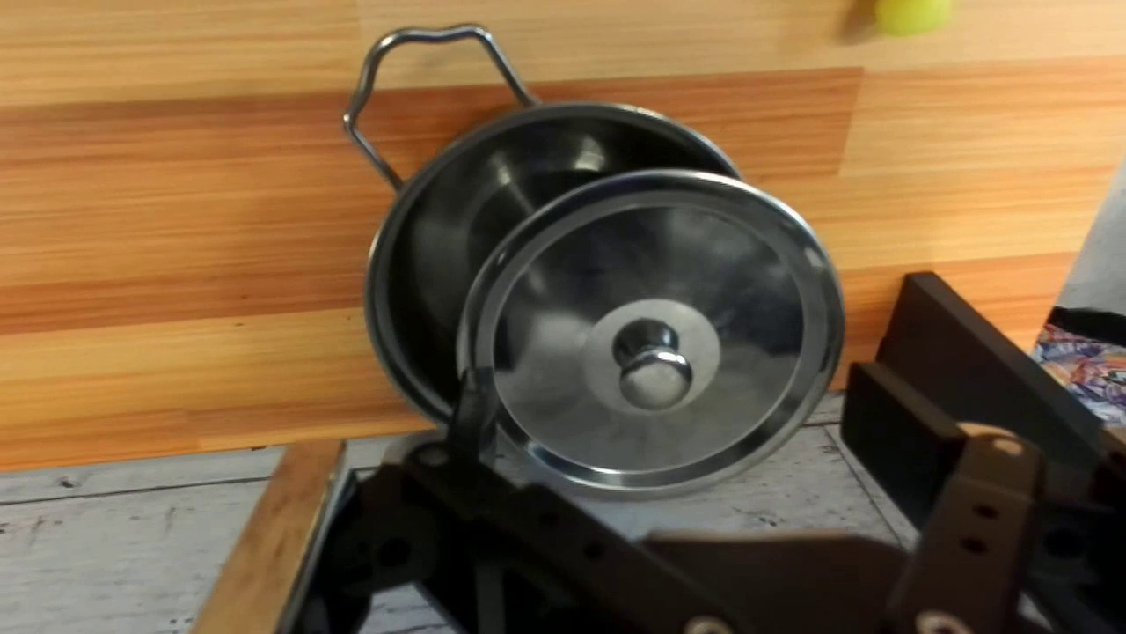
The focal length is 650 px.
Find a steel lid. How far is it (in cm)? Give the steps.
Pixel: (564, 283)
Edges: (460, 320), (842, 342)
Size in the image = sqrt((842 - 460)**2 + (342 - 320)**2) = 383 px
True size ~ 9.2 cm
Distance = focal length * true size / size in the image = 650 * 9.2 / 383 = 15.6 cm
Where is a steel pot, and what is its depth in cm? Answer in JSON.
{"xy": [439, 237], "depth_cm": 16.1}
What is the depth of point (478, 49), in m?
0.154
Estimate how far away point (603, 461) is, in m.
0.173
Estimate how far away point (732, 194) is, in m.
0.136
